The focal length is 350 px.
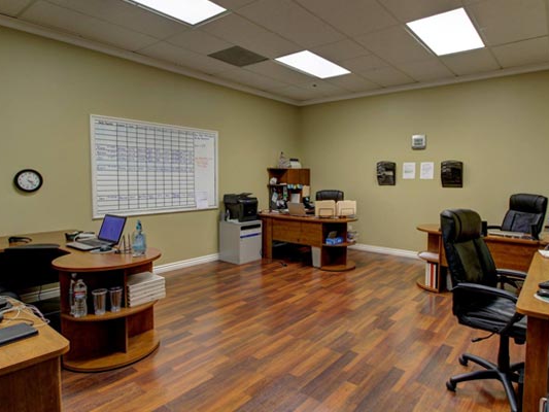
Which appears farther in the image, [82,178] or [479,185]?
[479,185]

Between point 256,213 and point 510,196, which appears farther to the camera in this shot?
point 256,213

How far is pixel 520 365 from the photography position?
7.65 ft

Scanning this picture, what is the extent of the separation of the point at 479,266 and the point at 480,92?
363 cm

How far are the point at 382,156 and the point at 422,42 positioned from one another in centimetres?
243

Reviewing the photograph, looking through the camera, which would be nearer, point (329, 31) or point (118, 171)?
point (329, 31)

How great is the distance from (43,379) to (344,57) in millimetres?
4327

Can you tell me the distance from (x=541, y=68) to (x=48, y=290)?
263 inches

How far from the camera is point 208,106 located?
5565 mm

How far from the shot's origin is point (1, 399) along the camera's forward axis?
129 cm

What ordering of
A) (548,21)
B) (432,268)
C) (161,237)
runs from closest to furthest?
(548,21) < (432,268) < (161,237)

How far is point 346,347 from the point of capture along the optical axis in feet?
9.31

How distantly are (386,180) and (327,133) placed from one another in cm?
159

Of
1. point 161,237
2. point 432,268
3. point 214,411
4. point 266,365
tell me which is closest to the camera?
point 214,411

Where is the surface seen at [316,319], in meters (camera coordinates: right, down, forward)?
(0.41, 1.10, 3.40)

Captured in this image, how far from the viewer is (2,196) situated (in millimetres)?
3767

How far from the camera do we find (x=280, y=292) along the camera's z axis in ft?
13.8

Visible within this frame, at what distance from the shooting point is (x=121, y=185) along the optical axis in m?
4.65

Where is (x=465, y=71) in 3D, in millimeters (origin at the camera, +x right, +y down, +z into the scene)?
(2712, -1911, 4857)

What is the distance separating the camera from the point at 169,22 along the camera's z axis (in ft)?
11.8

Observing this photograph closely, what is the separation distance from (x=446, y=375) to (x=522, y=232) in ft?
8.82

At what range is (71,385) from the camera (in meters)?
2.44

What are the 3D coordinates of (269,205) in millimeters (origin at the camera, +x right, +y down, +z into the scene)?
(-83, -10, 6659)
